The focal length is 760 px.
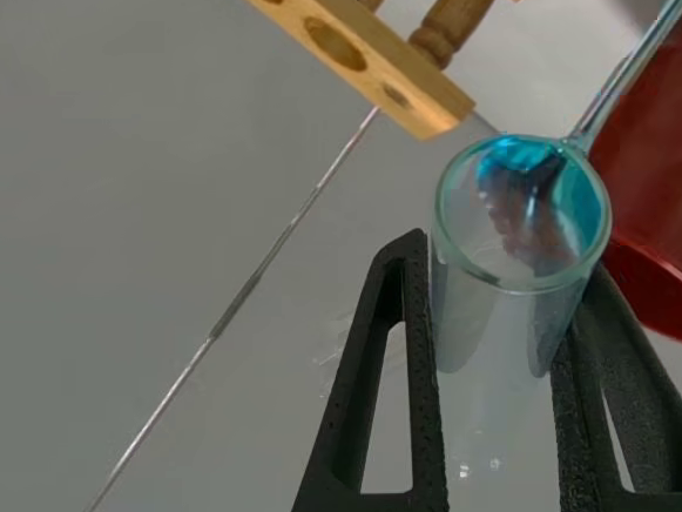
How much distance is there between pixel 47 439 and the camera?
423mm

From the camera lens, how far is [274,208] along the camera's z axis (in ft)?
1.42

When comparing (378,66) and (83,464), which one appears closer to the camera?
(378,66)

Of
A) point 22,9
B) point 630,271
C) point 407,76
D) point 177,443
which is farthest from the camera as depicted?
point 177,443

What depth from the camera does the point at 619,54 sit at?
0.30m

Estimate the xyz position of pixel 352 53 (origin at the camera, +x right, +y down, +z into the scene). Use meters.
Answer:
(0.004, -0.062, 0.235)

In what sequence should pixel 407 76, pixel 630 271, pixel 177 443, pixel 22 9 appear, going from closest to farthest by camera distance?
1. pixel 407 76
2. pixel 630 271
3. pixel 22 9
4. pixel 177 443

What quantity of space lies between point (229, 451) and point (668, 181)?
310mm

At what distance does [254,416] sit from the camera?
44.2cm

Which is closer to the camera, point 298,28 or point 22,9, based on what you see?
point 298,28

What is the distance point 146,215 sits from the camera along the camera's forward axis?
421 millimetres

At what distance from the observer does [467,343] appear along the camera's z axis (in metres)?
0.11

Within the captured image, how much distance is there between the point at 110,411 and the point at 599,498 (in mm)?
386

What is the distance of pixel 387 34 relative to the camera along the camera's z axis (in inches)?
8.40

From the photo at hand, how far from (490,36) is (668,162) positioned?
165 millimetres

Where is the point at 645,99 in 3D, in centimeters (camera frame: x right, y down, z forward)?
(9.3, -4.8, 22.5)

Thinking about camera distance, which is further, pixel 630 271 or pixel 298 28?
pixel 630 271

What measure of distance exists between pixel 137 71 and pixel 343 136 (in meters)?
0.11

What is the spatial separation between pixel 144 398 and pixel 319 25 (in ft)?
0.88

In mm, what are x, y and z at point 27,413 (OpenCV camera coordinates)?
(-165, 85, 420)

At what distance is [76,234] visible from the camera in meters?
0.42

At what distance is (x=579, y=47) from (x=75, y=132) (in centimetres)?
25.7

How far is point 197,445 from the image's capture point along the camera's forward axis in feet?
1.43
